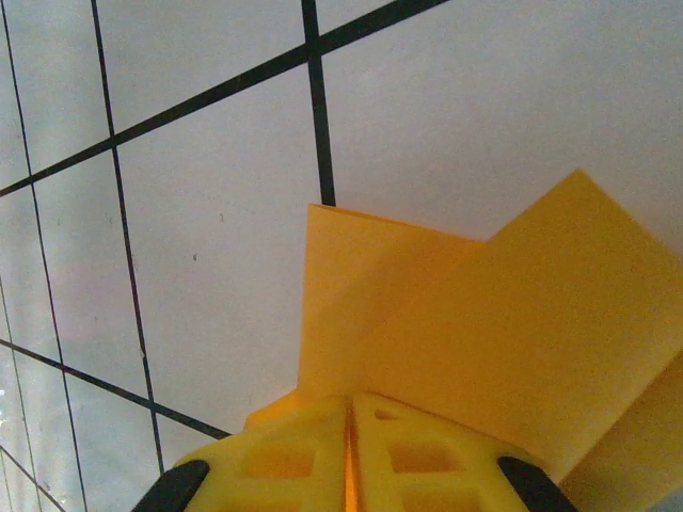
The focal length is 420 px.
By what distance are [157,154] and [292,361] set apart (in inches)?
3.14

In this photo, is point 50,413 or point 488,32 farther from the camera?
point 50,413

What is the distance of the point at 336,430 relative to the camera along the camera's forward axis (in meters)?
0.072

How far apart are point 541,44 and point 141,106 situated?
0.398ft

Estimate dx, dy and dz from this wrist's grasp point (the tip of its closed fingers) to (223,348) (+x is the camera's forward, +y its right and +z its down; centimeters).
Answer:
(3.2, -3.7, -0.8)

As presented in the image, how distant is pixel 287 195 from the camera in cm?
9.9

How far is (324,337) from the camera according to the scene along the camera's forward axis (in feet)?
0.311

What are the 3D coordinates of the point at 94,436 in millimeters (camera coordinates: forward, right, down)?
(208, -123, 88)

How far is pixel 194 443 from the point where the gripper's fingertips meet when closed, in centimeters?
7.9

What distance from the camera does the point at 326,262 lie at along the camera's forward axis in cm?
9.3

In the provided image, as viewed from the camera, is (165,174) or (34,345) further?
(34,345)

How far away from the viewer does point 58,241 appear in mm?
202

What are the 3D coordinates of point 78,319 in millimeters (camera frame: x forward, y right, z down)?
(200, -125, 28)

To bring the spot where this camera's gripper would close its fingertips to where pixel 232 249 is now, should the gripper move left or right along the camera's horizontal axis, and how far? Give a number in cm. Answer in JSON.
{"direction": "left", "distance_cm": 3.2}

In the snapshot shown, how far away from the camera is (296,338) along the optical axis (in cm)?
10.4

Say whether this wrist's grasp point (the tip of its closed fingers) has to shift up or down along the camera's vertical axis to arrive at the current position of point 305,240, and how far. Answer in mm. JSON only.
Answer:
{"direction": "up", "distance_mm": 39}

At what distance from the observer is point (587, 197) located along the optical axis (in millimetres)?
59

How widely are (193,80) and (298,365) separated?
0.083 metres

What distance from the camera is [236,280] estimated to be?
116mm

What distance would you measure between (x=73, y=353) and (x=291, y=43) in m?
0.196

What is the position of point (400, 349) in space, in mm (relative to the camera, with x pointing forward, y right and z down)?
(78, 11, 16)

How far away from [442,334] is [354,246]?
2.6 centimetres

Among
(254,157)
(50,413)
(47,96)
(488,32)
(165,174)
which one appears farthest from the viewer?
(50,413)

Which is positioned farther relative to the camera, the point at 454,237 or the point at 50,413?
the point at 50,413

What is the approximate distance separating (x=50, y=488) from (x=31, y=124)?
0.762ft

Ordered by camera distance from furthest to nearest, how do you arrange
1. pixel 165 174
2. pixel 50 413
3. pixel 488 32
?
1. pixel 50 413
2. pixel 165 174
3. pixel 488 32

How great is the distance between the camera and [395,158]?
80 millimetres
